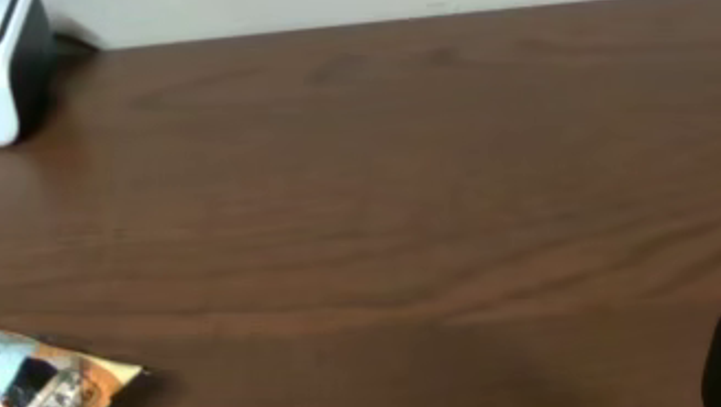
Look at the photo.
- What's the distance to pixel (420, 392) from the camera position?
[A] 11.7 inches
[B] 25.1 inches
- [A]
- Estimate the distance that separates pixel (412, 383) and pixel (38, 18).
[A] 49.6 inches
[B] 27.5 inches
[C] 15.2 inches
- [C]
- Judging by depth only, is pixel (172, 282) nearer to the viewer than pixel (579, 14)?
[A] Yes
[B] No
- [A]
